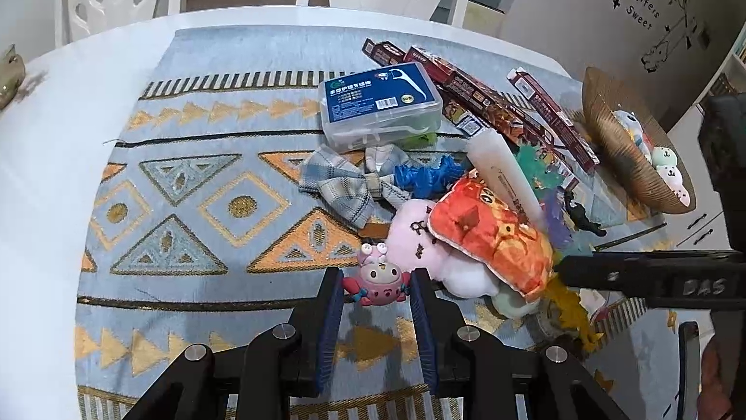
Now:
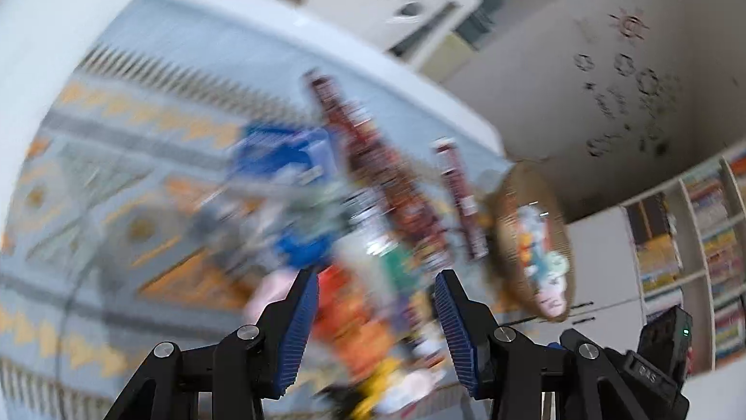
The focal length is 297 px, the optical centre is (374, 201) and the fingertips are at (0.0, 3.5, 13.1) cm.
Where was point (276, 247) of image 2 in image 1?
[395, 182]
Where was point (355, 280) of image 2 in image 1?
[492, 183]
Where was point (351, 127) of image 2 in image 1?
[428, 64]
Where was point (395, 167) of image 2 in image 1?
[483, 88]
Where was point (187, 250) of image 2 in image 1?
[298, 214]
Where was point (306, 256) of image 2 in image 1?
[430, 185]
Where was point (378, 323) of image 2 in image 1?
[532, 228]
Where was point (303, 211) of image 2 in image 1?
[411, 147]
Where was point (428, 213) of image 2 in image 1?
[532, 125]
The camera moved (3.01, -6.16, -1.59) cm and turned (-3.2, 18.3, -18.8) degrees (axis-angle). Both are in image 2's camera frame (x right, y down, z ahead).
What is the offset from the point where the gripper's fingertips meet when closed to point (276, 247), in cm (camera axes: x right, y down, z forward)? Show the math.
In image 1: (395, 182)
Lens distortion: small
Corrected for the turn = (395, 182) rotated by (3.2, -18.3, 18.8) degrees = (308, 157)
Parallax in y = 157 - 247 = -90 px
Pixels from centre = 157 - 201 = -44 px
Depth = (focal length × move down - pixels from centre × move ahead) / parallax = (297 × (-6.16) - (-44) × (-1.59)) / (-90) = (-1829.52 - 69.96) / (-90) = -1899.48 / (-90) = 21.1 cm
Right of the camera ≈ -7.3 cm
Down from the camera ≈ 3.4 cm
From the fingertips = (right, down, depth) - fingertips = (-7.3, 3.4, 21.1) - (0.0, 3.5, 13.1) = (-7.3, -0.1, 8.0) cm
Between the fingers? no
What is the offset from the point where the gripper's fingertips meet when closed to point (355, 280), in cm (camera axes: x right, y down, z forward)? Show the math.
In image 1: (492, 183)
Lens distortion: small
Corrected for the turn = (492, 183) rotated by (3.2, -18.3, 18.8) degrees = (395, 190)
Parallax in y = 190 - 280 = -90 px
Pixels from centre = 190 - 201 = -11 px
Depth = (focal length × move down - pixels from centre × move ahead) / parallax = (297 × (-6.16) - (-11) × (-1.59)) / (-90) = (-1829.52 - 17.49) / (-90) = -1847.01 / (-90) = 20.5 cm
Right of the camera = (x - centre x) × depth / focal length = (355 - 374) × 20.5 / 297 = -1.3 cm
Down from the camera = (y - centre y) × depth / focal length = (280 - 201) × 20.5 / 297 = 5.5 cm
From the fingertips = (right, down, depth) - fingertips = (-1.3, 5.5, 20.5) - (0.0, 3.5, 13.1) = (-1.3, 2.0, 7.4) cm
Between the fingers? no
